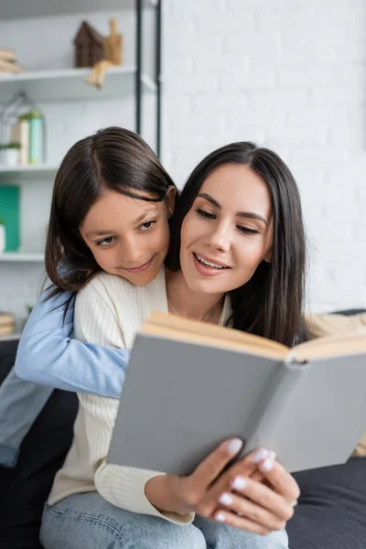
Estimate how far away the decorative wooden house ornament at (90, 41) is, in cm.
254.3
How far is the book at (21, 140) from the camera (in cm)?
261.7
